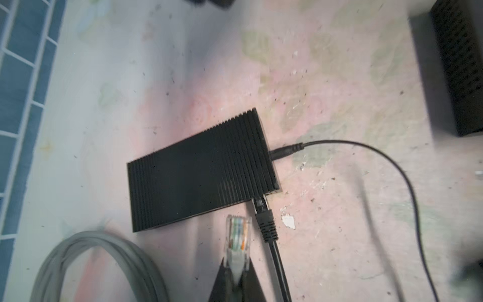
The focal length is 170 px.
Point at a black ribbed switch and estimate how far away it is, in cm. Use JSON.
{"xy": [199, 177], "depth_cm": 15.2}
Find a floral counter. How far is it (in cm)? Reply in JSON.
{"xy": [339, 78], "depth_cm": 15.3}
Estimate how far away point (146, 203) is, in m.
0.16
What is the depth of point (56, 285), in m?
0.21
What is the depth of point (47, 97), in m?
0.30
